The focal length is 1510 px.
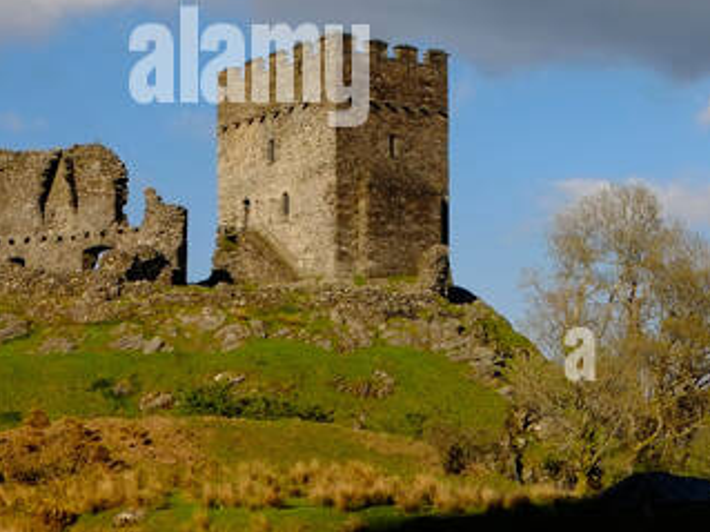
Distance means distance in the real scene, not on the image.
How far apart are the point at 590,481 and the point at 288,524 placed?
15.8 meters

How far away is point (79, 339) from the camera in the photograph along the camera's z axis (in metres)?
46.0

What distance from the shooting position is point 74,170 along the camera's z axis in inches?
2441

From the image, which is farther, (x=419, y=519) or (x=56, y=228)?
(x=56, y=228)

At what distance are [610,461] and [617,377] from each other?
12.8 feet

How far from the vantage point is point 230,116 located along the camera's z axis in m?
61.8

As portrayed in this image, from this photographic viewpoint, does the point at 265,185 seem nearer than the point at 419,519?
No

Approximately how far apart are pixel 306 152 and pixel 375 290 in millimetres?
8900

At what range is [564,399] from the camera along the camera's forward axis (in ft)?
145

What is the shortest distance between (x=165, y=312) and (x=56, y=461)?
14.7 m

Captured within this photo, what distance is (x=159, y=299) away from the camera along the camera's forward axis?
4899 cm

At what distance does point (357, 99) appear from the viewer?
187 ft

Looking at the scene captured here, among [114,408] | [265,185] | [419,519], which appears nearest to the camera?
[419,519]

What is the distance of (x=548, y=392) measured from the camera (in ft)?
145

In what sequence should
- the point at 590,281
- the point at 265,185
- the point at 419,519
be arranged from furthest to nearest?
the point at 265,185 → the point at 590,281 → the point at 419,519

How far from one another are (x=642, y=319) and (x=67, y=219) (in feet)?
80.0

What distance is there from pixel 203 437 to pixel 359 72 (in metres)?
23.6

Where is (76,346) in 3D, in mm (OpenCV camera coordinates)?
(-8424, 2419, 45508)

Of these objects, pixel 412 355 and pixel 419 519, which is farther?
pixel 412 355

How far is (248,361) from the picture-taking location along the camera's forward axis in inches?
1771

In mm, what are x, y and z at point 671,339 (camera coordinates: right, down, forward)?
(10068, 2309, 49567)

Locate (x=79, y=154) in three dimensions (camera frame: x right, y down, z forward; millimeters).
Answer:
(-11440, -4602, 61903)

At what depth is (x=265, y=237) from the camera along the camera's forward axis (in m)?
58.8
